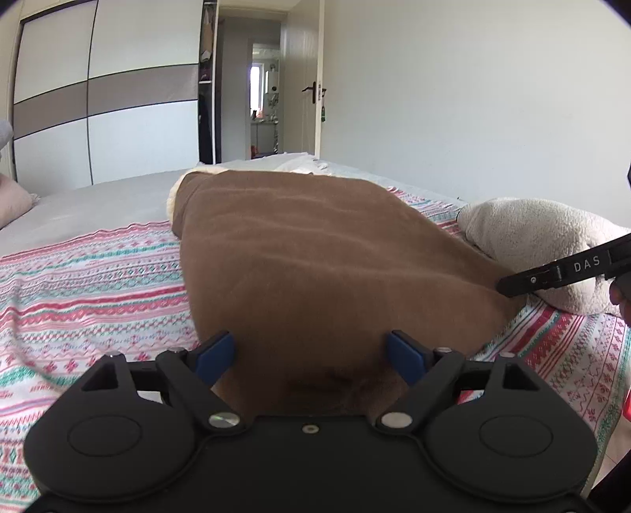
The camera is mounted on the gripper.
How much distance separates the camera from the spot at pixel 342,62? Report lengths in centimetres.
About 178.6 centimetres

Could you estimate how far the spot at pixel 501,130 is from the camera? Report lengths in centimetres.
About 105.2 centimetres

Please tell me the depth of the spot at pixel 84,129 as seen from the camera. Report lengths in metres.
About 1.500 metres

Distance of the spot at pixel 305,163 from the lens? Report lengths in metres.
About 1.274 metres

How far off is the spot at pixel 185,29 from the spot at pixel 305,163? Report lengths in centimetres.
About 159.2 centimetres

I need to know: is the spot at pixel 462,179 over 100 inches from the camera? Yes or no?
No

